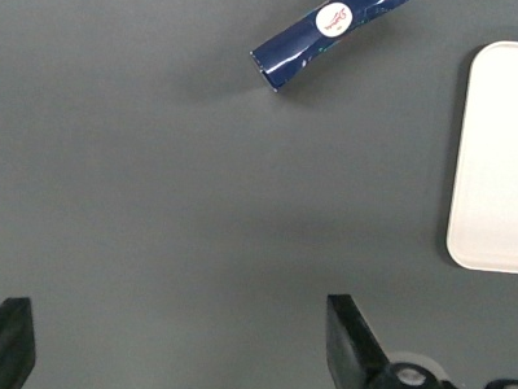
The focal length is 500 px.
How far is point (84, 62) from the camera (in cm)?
56.5
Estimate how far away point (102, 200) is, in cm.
59.5
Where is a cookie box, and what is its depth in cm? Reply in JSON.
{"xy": [336, 22], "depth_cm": 47.9}
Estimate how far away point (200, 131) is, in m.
0.579
